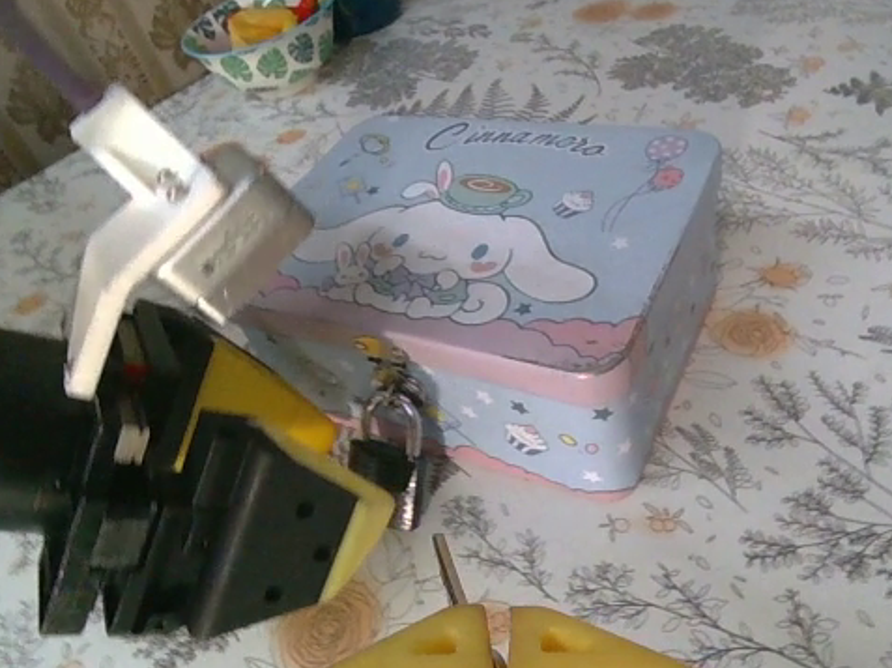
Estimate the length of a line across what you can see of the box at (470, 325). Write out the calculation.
Actual size: about 13.9 cm
Edges: (430, 439), (541, 125)
Size in the image = sqrt((541 - 430)^2 + (439 - 125)^2) = 333 px
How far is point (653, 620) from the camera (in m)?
0.23
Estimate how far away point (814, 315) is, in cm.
30.6
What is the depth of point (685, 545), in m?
0.25
